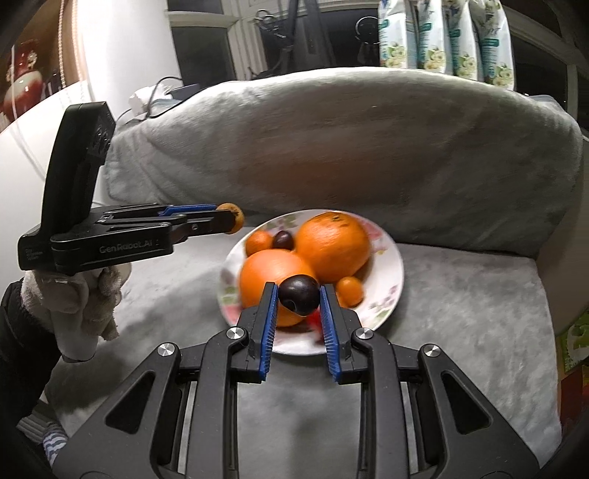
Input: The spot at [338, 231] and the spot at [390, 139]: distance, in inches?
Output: 3.9 inches.
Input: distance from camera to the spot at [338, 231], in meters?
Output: 0.197 meters.
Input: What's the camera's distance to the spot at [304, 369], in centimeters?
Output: 16.2 centimeters.
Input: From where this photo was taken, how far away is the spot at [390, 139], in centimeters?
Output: 18.6 centimeters.
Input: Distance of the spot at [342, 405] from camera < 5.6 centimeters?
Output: Nope.
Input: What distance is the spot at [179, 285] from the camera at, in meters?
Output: 0.257 meters.
